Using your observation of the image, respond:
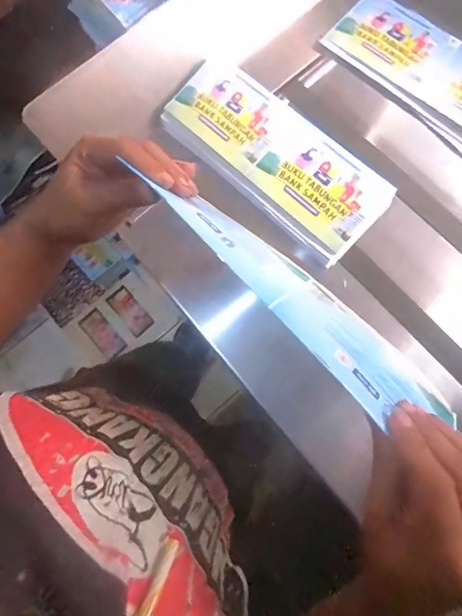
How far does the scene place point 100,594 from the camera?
220 millimetres

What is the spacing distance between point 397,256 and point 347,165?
0.264 m

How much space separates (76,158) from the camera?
313 mm

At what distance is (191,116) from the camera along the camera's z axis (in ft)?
1.762

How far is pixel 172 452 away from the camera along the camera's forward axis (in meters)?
0.391

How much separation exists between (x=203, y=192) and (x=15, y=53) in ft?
3.077

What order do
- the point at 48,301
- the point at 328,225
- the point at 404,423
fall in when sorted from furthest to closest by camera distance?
the point at 48,301 > the point at 328,225 > the point at 404,423

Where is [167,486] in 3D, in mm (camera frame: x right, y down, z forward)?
(-50, 139, 343)

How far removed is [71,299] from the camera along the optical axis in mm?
1437

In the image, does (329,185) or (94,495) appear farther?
(329,185)

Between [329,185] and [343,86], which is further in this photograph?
[343,86]

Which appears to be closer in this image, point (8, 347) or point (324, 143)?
point (324, 143)

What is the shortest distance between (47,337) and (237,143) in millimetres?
1170

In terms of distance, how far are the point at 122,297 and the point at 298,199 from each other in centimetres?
105.7

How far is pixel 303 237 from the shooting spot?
0.506 m

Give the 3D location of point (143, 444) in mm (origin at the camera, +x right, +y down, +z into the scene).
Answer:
(-74, 113, 366)

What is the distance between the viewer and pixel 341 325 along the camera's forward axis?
1.021ft

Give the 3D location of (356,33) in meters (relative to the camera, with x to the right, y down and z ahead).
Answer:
(0.179, -0.392, 0.550)

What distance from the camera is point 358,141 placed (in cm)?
52.9

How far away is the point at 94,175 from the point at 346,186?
30.9 centimetres

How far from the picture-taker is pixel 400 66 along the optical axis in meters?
0.533

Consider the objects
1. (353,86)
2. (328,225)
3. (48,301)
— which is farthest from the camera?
(48,301)

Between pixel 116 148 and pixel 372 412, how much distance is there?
0.838 ft
